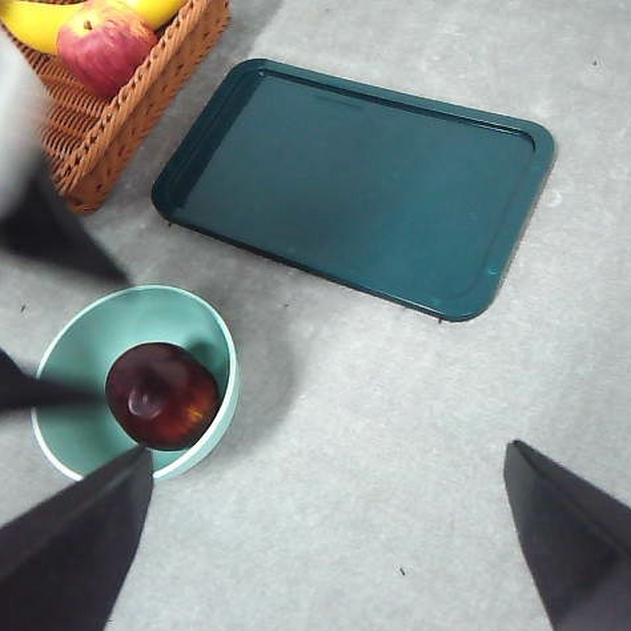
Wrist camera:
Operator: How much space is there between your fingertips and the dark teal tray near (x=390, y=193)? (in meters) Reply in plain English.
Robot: The separation between the fingertips and the dark teal tray measures 0.330 metres.
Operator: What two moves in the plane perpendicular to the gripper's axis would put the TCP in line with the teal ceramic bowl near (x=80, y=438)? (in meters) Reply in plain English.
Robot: The in-plane displacement from the gripper axis to the teal ceramic bowl near (x=80, y=438) amounts to 0.147 metres left and 0.123 metres down.
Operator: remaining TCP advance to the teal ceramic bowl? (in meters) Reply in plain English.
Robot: The fingertips would draw level with the teal ceramic bowl after a forward move of 0.201 metres.
